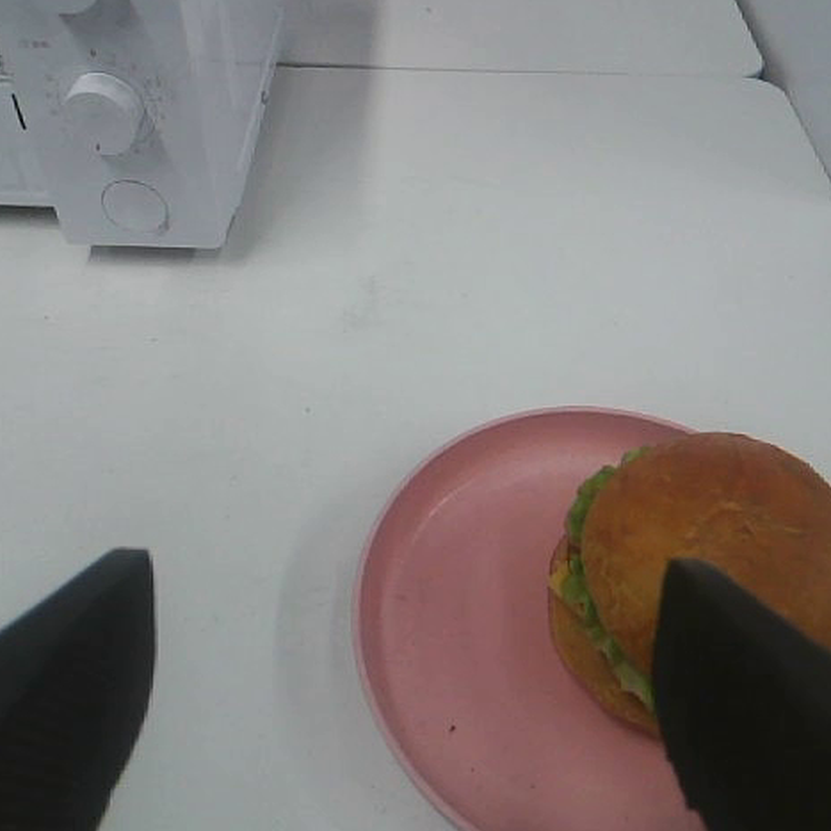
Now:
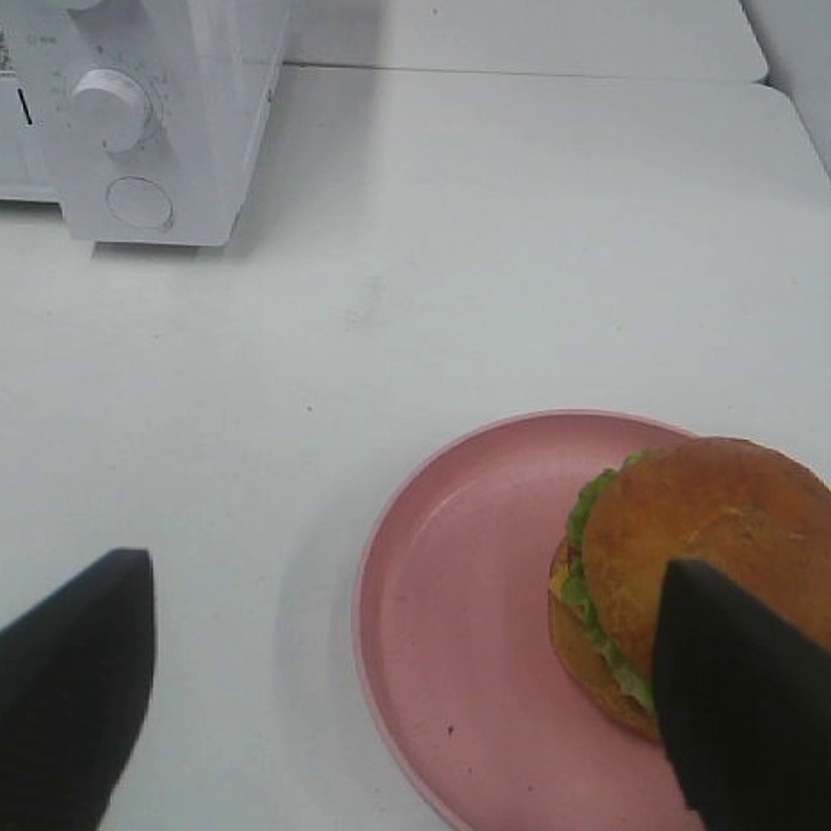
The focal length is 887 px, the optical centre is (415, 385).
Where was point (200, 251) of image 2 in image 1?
[196, 254]
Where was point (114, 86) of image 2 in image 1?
[108, 89]
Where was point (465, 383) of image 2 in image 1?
[463, 382]
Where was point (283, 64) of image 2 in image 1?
[278, 66]
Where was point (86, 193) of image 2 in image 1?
[81, 197]
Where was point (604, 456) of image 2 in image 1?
[602, 453]
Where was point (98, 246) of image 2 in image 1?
[94, 250]
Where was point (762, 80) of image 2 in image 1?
[757, 75]
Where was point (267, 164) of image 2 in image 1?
[262, 166]
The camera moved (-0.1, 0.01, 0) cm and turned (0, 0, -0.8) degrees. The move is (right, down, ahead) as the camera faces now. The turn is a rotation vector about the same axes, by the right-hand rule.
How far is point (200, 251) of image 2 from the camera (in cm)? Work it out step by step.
Same point in image 1: (196, 254)
Lens distortion: small
With the camera's turn undone = (196, 254) rotated by (0, 0, 0.8) degrees = (198, 251)
Parallax in x = 198 - 200 = -2 px, too small to triangulate
Depth ≈ 53.7 cm
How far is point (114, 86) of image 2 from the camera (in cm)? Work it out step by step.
Same point in image 1: (108, 89)
Lens distortion: small
With the camera's turn undone = (108, 89) rotated by (0, 0, 0.8) degrees = (112, 85)
Parallax in x = 112 - 114 = -2 px, too small to triangulate
Depth ≈ 42.9 cm
